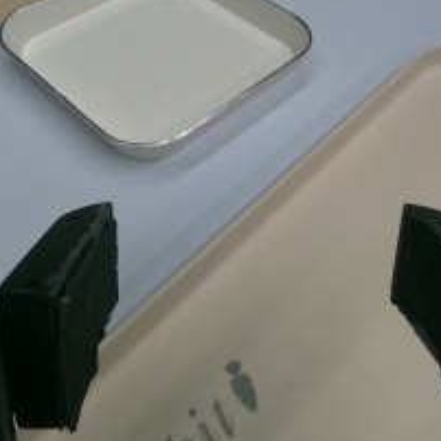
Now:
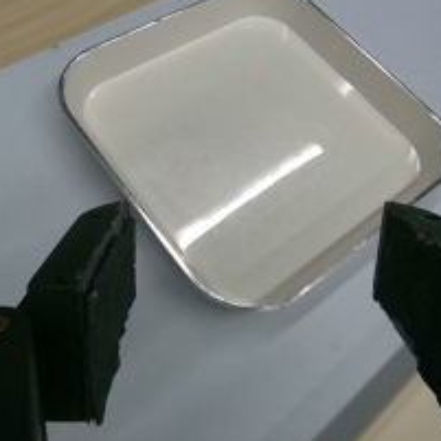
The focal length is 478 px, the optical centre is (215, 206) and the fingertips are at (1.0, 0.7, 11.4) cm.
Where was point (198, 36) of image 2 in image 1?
out of view
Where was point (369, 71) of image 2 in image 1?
out of view
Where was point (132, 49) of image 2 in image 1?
[60, 8]
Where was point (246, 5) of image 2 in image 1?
out of view
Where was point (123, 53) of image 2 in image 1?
[53, 11]
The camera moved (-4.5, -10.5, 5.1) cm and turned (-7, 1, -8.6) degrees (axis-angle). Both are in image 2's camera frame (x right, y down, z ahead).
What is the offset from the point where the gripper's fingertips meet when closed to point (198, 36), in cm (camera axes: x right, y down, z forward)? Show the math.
In image 1: out of view, so can't triangulate
Depth by eye ≈ 26.8 cm
Right of the camera = (x - centre x) * depth / focal length = (198 - 215) * 26.8 / 478 = -1.0 cm
Down from the camera = (y - centre y) * depth / focal length = (36 - 206) * 26.8 / 478 = -9.5 cm
From the fingertips = (right, down, depth) - fingertips = (-1.0, -9.5, 26.8) - (1.0, 0.7, 11.4) = (-2.0, -10.2, 15.4) cm
If I closed now, would that point be between the fingertips? no
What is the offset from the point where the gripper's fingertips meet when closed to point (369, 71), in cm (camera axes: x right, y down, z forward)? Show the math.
In image 1: out of view, so can't triangulate
Depth by eye ≈ 25.9 cm
Right of the camera = (x - centre x) * depth / focal length = (369 - 215) * 25.9 / 478 = 8.3 cm
Down from the camera = (y - centre y) * depth / focal length = (71 - 206) * 25.9 / 478 = -7.3 cm
From the fingertips = (right, down, depth) - fingertips = (8.3, -7.3, 25.9) - (1.0, 0.7, 11.4) = (7.3, -8.0, 14.5) cm
If I closed now, would that point be between the fingertips? no
